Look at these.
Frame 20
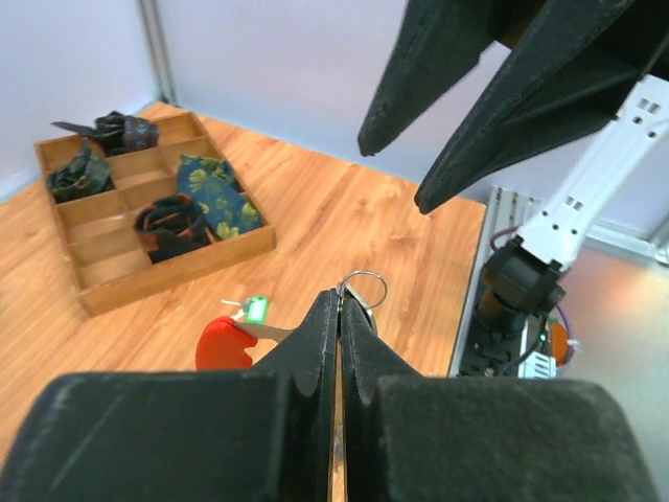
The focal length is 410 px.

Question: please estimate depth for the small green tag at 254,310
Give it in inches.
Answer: 21.1 inches.

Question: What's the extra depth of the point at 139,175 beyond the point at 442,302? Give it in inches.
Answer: 3.7 inches.

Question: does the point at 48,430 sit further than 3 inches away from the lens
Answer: No.

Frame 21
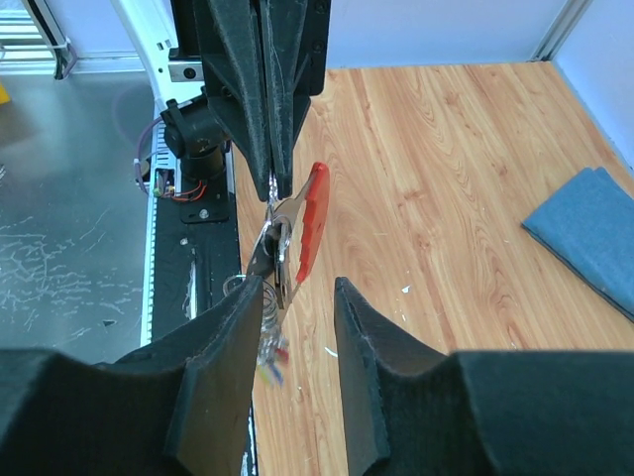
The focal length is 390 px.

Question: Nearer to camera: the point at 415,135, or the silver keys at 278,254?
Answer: The silver keys at 278,254.

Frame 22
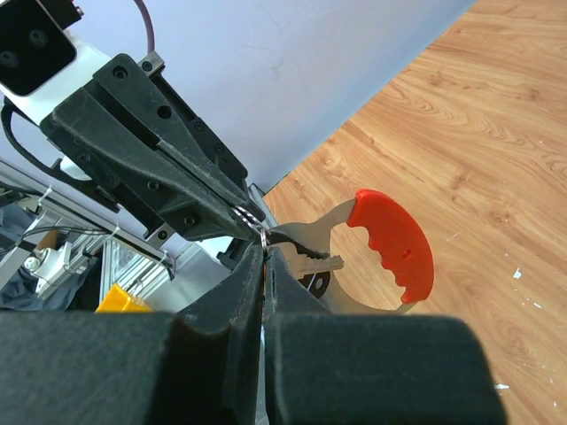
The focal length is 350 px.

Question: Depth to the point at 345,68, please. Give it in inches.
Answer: 30.9 inches.

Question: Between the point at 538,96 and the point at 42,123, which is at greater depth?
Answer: The point at 538,96.

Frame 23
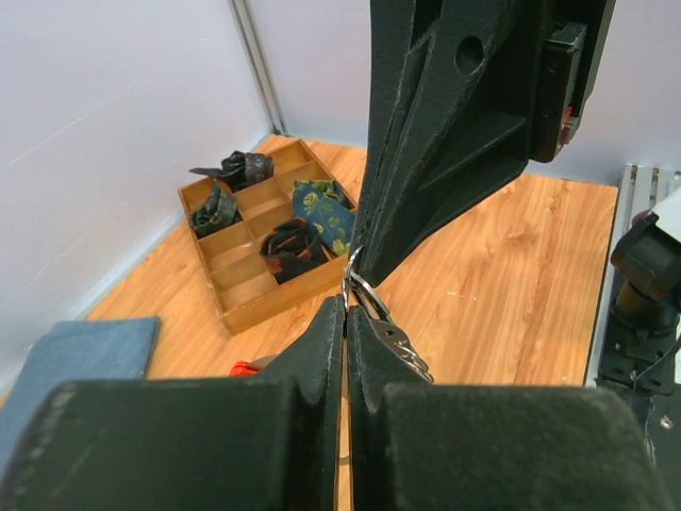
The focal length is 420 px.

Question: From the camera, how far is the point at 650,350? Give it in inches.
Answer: 18.4 inches.

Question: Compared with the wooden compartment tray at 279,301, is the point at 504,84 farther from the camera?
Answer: No.

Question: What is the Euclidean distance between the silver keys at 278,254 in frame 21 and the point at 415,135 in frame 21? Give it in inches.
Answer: 23.9 inches.

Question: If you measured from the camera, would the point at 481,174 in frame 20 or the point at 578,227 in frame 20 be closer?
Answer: The point at 481,174 in frame 20.

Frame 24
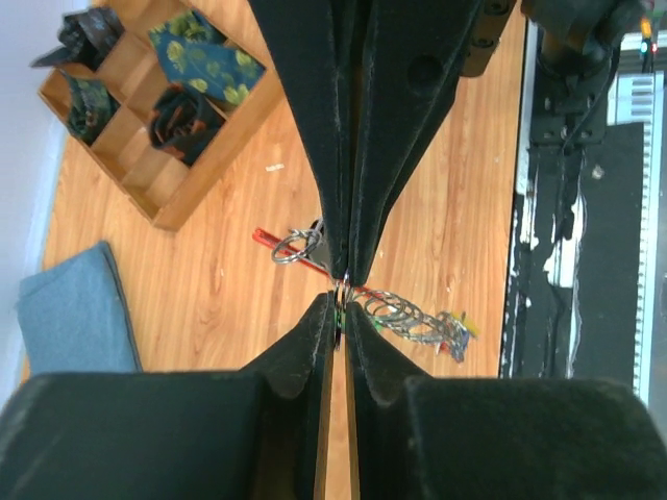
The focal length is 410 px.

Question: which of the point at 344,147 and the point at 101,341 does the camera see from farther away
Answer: The point at 101,341.

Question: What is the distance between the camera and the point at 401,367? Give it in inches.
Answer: 3.4 inches.

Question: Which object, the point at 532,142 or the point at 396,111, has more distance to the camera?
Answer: The point at 532,142.

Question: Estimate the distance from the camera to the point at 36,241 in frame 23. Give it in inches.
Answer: 24.0 inches.

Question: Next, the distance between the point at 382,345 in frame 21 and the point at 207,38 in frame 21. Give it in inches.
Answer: 6.2 inches.

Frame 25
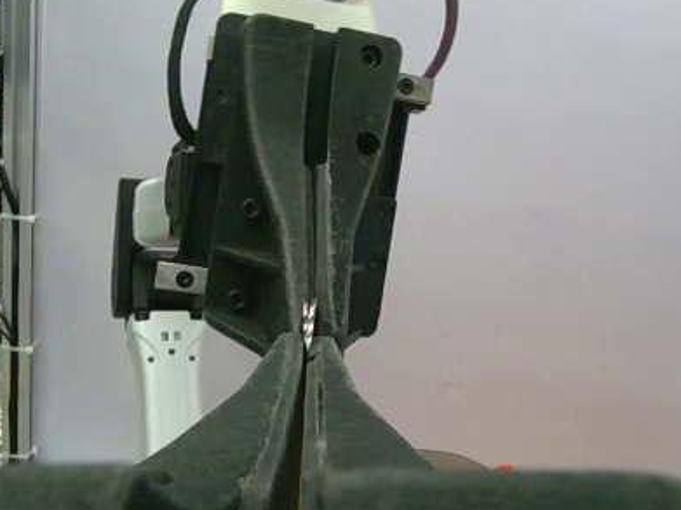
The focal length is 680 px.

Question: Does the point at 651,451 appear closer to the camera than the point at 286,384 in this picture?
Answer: No.

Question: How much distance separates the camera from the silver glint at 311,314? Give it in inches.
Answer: 6.4 inches.

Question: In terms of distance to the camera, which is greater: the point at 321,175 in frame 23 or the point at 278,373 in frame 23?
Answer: The point at 321,175 in frame 23.

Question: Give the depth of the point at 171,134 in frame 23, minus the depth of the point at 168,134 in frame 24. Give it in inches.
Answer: 9.6 inches.

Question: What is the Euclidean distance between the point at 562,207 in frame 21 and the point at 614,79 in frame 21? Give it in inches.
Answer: 13.1 inches.

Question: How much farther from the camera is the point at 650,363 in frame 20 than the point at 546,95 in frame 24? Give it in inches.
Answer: 4.4 inches.

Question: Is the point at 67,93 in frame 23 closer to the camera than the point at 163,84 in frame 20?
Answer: Yes.

